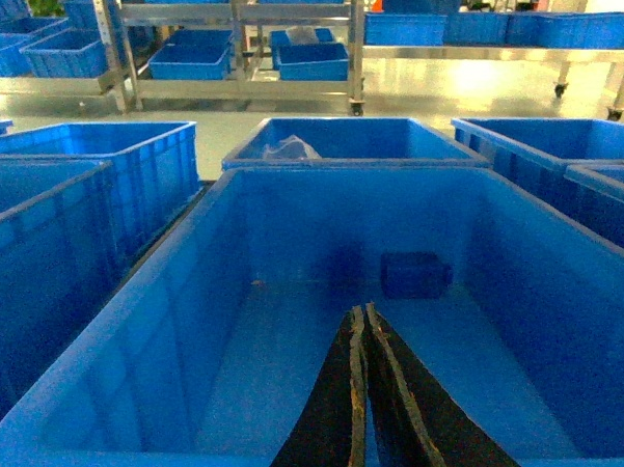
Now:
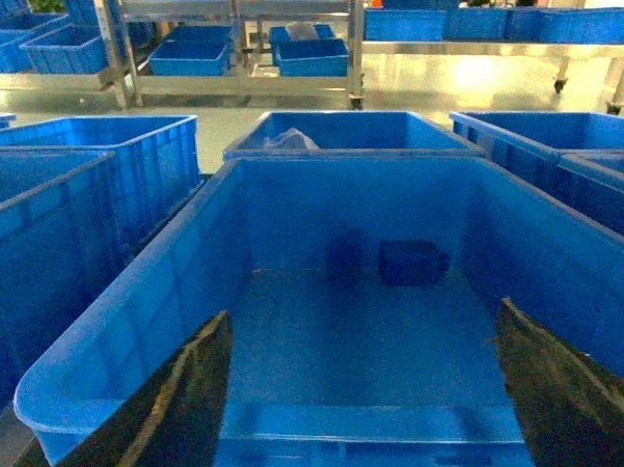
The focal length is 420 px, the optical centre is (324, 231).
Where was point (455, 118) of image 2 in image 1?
[456, 125]
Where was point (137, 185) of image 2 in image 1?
[135, 194]
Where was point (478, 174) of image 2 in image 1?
[482, 186]
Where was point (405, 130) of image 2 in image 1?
[406, 138]
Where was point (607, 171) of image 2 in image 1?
[614, 183]
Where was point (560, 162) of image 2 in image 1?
[565, 173]
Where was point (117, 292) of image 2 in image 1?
[108, 320]
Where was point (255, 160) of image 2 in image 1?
[255, 170]
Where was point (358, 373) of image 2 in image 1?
hidden
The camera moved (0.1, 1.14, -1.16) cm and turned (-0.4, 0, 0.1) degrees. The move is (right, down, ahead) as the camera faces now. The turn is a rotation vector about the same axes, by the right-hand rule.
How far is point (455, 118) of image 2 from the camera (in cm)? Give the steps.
In image 1: (456, 125)
Lens distortion: small
Corrected for the turn = (456, 125) rotated by (0.4, 0, -0.1) degrees = (456, 122)
Disparity in y = 122 - 118 = 4 px, too small to triangulate
Depth by eye ~ 94.3 cm
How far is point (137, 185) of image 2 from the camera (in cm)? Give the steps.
In image 1: (135, 194)
Lens distortion: small
Corrected for the turn = (135, 194) rotated by (0.4, 0, -0.1) degrees = (135, 191)
Disparity in y = 191 - 185 = 6 px, too small to triangulate
Depth by eye ~ 67.6 cm
